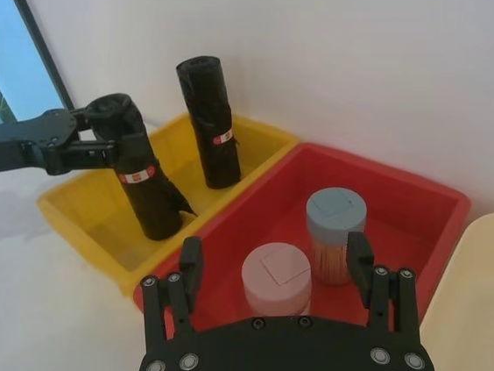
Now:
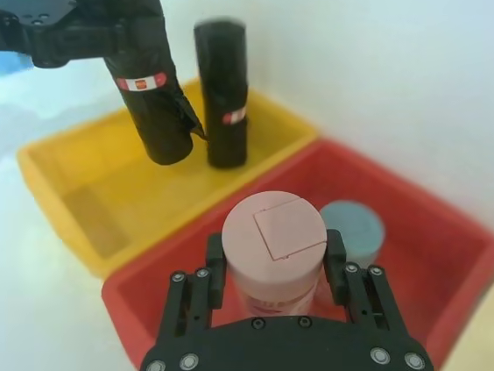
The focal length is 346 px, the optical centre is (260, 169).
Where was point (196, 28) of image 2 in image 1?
[178, 67]
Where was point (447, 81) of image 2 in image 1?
[393, 71]
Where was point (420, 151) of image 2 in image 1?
[387, 136]
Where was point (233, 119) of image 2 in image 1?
[222, 139]
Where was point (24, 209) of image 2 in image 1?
[47, 253]
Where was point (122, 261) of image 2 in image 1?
[146, 271]
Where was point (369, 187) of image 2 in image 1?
[350, 175]
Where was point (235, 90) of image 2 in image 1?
[219, 116]
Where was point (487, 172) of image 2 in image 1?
[444, 141]
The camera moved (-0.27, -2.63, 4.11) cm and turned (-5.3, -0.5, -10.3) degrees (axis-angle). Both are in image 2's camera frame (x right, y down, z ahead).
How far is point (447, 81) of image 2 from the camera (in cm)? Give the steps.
In image 1: (393, 71)
Lens distortion: small
Corrected for the turn = (393, 71) rotated by (5.3, 0.5, 10.3) degrees = (419, 62)
Parallax in x = 419 - 447 = -28 px
Pixels from centre = 419 - 260 = 159 px
Depth = (focal length · move right - pixels from centre · move ahead) / parallax = (346 · (-0.27) - 159 · 4.11) / (-28) = (-93.42 - 653.49) / (-28) = -746.91 / (-28) = 26.7 cm
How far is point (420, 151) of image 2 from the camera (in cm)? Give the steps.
In image 1: (387, 136)
Lens distortion: small
Corrected for the turn = (387, 136) rotated by (5.3, 0.5, 10.3) degrees = (399, 127)
Parallax in y = 127 - 151 = -24 px
Pixels from centre = 127 - 169 = -42 px
Depth = (focal length · move down - pixels from centre · move ahead) / parallax = (346 · (-2.63) - (-42) · 4.11) / (-24) = (-909.98 - (-172.62)) / (-24) = -737.36 / (-24) = 30.7 cm
